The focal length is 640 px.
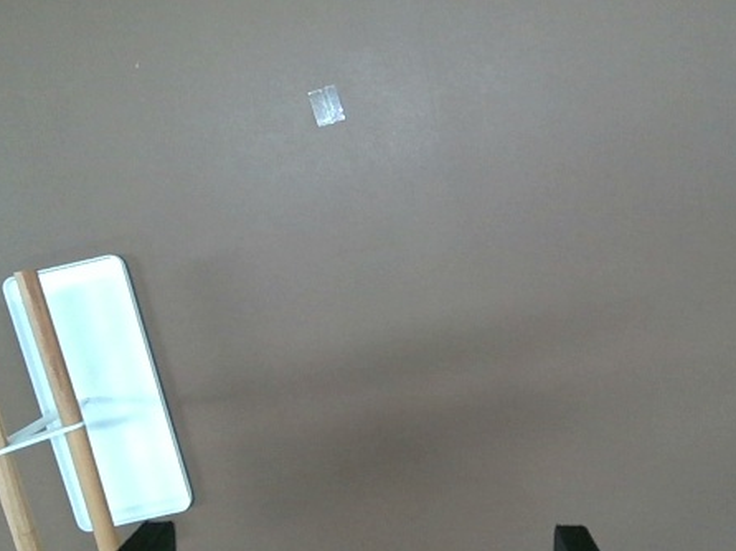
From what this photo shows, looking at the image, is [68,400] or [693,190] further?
[693,190]

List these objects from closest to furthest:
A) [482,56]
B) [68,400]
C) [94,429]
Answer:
[68,400] → [482,56] → [94,429]

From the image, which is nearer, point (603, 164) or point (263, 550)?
point (603, 164)

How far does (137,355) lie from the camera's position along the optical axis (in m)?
0.580

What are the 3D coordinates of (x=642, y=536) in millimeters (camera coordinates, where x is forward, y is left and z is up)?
(582, -261, -249)

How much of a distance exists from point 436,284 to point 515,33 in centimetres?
22.6

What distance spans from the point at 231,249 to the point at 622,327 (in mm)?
357

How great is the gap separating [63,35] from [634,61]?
48.9 cm

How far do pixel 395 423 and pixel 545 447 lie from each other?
0.141 metres

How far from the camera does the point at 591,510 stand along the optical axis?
1.909 feet

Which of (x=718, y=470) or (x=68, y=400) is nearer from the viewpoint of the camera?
(x=68, y=400)

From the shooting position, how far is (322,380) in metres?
0.580

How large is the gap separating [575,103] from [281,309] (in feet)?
1.033

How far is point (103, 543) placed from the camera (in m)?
0.490

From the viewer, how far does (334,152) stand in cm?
56.2

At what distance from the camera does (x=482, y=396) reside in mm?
576

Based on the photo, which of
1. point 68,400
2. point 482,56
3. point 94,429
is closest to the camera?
point 68,400

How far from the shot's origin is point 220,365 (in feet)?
1.912

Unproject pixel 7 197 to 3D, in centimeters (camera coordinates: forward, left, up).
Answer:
(57.6, 31.3, 6.8)

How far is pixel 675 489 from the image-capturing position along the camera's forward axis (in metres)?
0.577

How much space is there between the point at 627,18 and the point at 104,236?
0.492 meters

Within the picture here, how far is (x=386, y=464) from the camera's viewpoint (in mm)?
585

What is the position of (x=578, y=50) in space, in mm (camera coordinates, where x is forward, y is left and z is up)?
(545, -182, 194)
